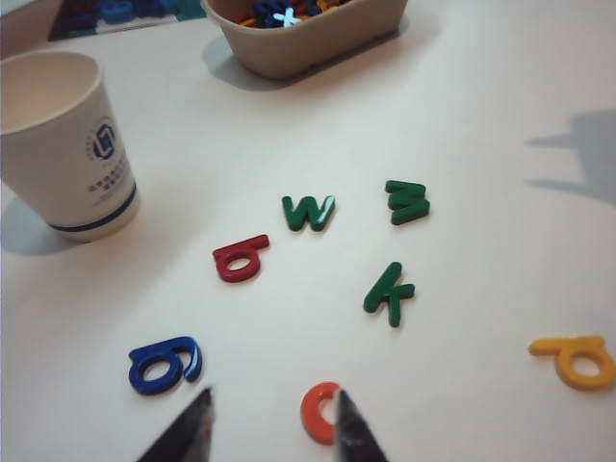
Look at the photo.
forward distance from the jaw tips along the gripper's pointing direction to the paper cup at <64, 163>:
135 millimetres
L/R offset from the fingertips to the paper cup at <64, 163>:
113 millimetres left
the beige tray at <281, 52> forward separation from the jaw tips along the gripper's pointing direction:
293 millimetres
